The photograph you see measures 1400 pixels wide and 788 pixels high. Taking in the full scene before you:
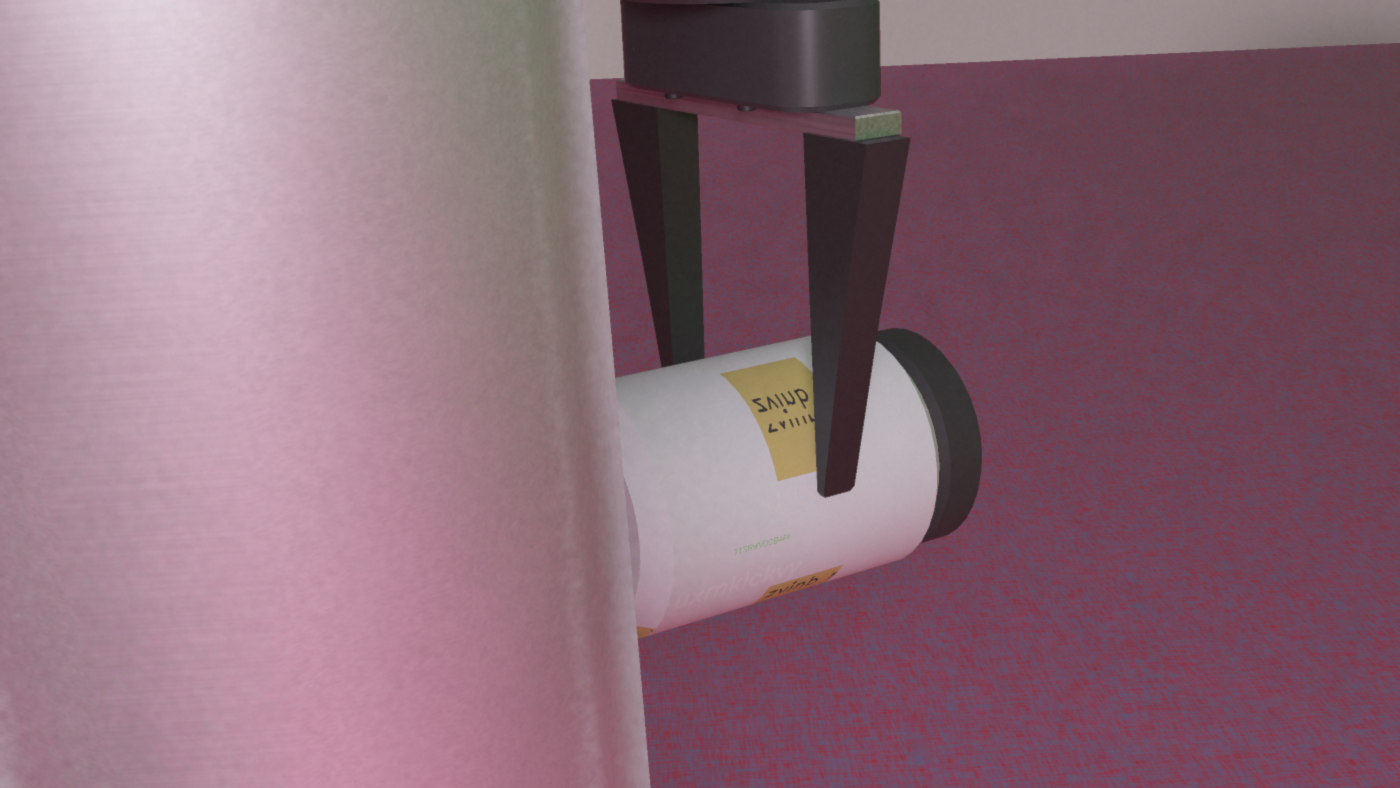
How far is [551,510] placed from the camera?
0.425 ft

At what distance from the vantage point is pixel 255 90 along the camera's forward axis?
4.12 inches

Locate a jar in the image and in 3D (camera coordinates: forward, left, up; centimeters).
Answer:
(757,475), at (45.5, -1.4, -2.1)

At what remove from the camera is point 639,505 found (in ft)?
1.454

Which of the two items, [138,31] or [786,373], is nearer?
[138,31]

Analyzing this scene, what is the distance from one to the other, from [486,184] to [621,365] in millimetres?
1691

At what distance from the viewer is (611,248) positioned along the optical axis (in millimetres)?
2358

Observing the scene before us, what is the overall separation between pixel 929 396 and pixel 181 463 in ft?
1.281

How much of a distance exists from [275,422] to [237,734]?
0.077 feet

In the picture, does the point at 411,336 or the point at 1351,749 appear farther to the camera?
the point at 1351,749

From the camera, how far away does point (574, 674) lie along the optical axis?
0.447 feet

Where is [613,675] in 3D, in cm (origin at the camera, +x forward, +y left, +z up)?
(14.4, 0.7, -2.2)

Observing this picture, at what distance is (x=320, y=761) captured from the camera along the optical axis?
0.406 ft

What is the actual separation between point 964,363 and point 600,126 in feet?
5.953

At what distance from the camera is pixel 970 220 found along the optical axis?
8.034ft

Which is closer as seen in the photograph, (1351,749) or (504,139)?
(504,139)

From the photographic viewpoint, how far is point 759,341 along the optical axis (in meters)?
1.876

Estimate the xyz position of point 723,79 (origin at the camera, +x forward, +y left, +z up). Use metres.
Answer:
(0.446, -0.006, 0.077)
